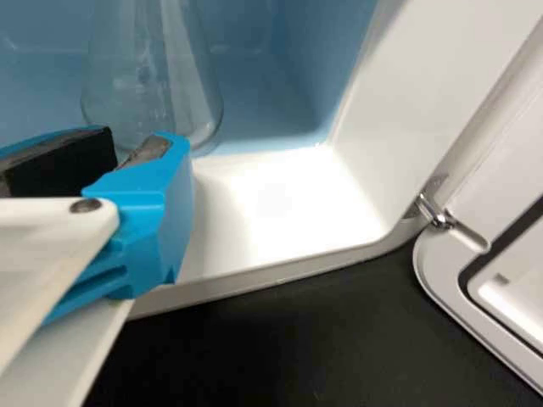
Euclidean the point at x=249, y=315–the point at x=246, y=365 (mm) ... 25
Euclidean the point at x=328, y=69–the point at x=36, y=58 (mm) ... 198
Euclidean the point at x=508, y=348–the point at x=478, y=168 (mm) ... 100
